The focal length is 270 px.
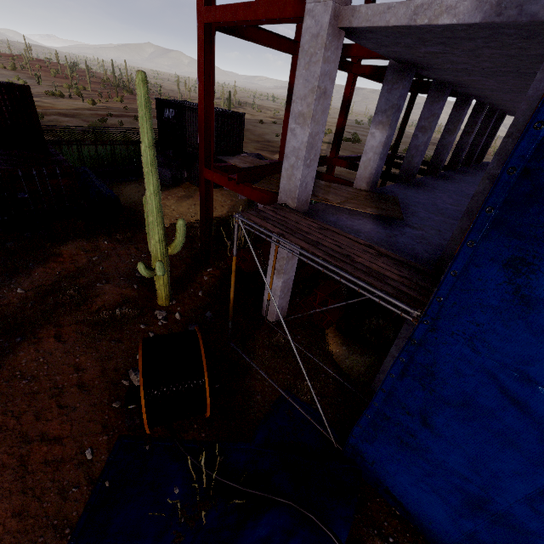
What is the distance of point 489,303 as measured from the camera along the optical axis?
308 cm

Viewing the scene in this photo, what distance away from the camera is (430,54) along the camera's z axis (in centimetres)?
616

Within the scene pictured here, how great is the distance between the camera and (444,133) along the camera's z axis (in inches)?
547

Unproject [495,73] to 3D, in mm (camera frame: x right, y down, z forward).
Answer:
(5819, -5176, 7094)

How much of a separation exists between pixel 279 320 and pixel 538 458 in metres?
6.09

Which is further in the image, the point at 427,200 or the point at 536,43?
the point at 427,200

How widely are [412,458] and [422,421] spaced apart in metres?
0.88

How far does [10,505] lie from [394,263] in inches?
304

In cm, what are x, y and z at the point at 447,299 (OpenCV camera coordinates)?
(218, 34, 337)

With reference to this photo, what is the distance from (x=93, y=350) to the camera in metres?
7.22

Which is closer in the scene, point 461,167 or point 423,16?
point 423,16

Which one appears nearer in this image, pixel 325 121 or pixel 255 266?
pixel 325 121

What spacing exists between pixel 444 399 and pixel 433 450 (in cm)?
104

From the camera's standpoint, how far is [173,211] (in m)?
15.1

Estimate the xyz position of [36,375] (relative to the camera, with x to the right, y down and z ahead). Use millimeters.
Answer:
(-5613, 2458, 6473)

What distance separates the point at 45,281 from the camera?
30.2 feet

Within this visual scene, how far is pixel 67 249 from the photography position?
10.6 metres

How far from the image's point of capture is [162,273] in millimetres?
7773

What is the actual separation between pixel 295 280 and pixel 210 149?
18.7 ft

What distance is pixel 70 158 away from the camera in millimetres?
17656

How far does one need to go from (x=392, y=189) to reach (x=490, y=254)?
8.68 m

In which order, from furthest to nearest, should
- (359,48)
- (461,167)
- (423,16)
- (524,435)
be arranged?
1. (461,167)
2. (359,48)
3. (423,16)
4. (524,435)

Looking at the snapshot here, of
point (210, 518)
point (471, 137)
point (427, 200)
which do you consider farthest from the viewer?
point (471, 137)
